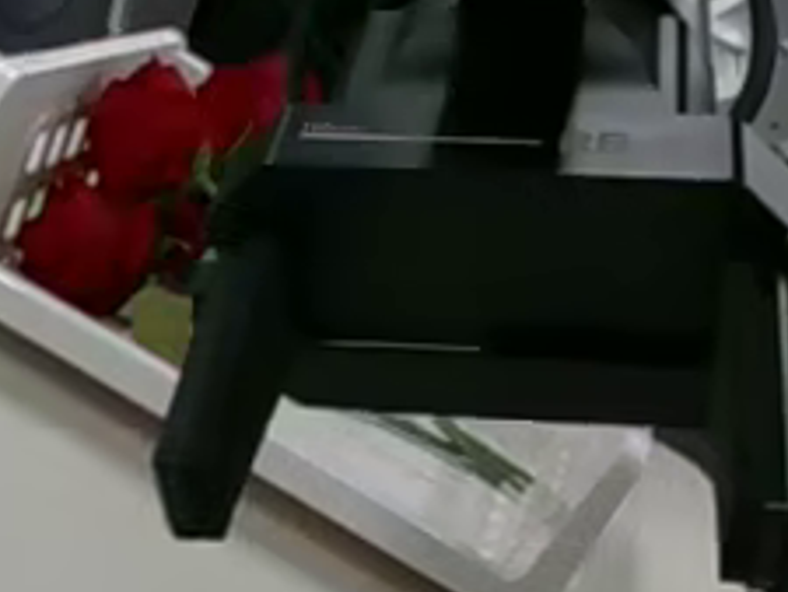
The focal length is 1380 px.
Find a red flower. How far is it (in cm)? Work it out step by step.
Pixel: (78, 246)
Opposite edges: (37, 219), (147, 274)
Span in pixels = sqrt((147 - 37)^2 + (274 - 219)^2) = 123 px
True span ≈ 6.3 cm
Distance = focal length * true span / span in pixels = 1380 * 6.3 / 123 = 70.7 cm
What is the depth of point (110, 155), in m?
0.722
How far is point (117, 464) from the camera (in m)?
0.647
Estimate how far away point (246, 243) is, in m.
0.286
